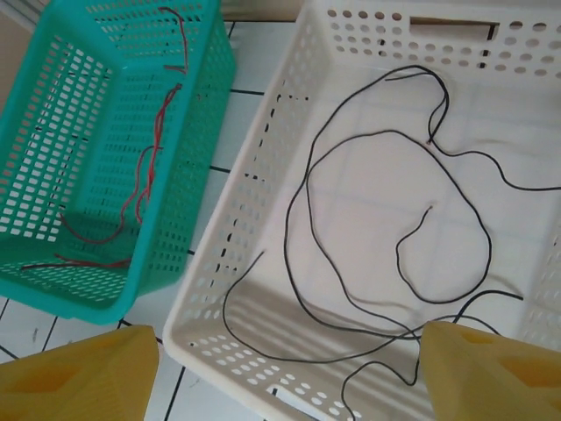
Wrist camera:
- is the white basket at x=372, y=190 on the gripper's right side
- yes
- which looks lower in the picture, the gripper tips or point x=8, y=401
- In the picture, point x=8, y=401 appears lower than the gripper tips.
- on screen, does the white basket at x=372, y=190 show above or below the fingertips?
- In the photo, the white basket at x=372, y=190 is above the fingertips.
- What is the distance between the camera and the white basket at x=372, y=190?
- Maybe 32.8 cm.
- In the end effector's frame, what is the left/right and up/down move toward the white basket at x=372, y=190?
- It's 8.5 cm right and 5.4 cm down in the gripper's frame.
